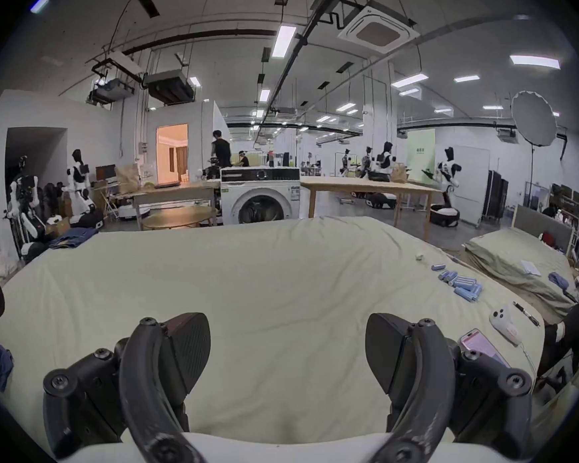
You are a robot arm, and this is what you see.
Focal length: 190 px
### The point at column 398, row 149 further away than the point at column 353, row 309?
Yes

### Depth check: which is nearer the camera, the point at column 226, row 74 or the point at column 152, row 192?
The point at column 152, row 192 is closer.

### how far away is the point at column 352, row 82 from the camera in this shot
That's 548.9 cm.

### closest to cam between the point at column 158, row 299 and the point at column 343, row 254?
Going with the point at column 158, row 299.

### I want to know how far the point at column 352, row 82 is from the point at column 226, row 74.
Estimated: 512.0 cm.

### Straight-line distance, the point at column 353, row 309 to the point at column 152, row 192?
About 151.2 cm apart.

